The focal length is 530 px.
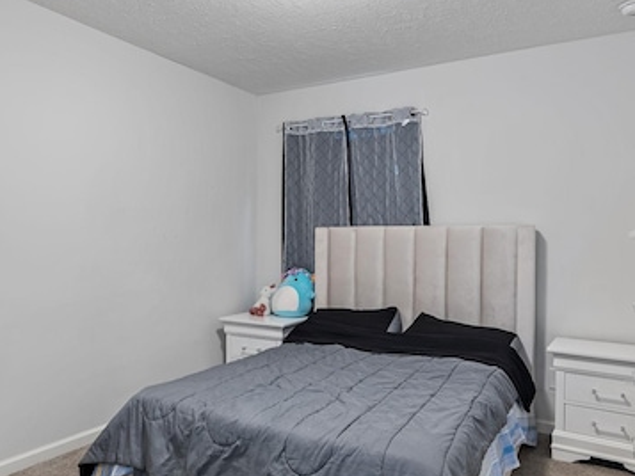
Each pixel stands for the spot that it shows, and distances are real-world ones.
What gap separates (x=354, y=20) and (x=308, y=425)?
7.11 ft

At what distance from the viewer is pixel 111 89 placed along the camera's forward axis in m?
3.11

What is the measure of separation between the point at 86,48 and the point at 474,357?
2739mm

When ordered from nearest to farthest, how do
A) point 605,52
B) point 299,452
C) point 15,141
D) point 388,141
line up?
point 299,452 → point 15,141 → point 605,52 → point 388,141

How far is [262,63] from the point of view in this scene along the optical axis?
3620 mm

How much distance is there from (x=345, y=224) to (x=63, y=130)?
2030 millimetres

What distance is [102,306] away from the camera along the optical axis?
304 cm

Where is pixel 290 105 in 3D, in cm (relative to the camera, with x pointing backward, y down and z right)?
(-427, -107, -23)

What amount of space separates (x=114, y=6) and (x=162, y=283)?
1.71m

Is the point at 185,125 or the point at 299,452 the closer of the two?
the point at 299,452

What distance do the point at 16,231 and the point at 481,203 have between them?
9.15ft

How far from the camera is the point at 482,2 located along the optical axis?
108 inches

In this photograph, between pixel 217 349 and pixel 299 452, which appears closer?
pixel 299 452

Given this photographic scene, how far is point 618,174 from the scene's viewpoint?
3226mm

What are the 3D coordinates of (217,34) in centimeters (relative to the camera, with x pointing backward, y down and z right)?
(-310, -121, -60)

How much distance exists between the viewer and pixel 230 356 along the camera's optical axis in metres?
3.85

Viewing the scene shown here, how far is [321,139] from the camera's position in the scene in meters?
4.06

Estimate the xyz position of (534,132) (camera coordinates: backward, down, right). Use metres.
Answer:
(-3.43, -0.66, 1.35)

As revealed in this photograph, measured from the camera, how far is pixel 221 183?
4.03 metres

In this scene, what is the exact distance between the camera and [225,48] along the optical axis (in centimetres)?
334

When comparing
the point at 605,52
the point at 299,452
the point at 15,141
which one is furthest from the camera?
the point at 605,52

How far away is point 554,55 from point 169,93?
8.08 ft

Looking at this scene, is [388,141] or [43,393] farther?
[388,141]
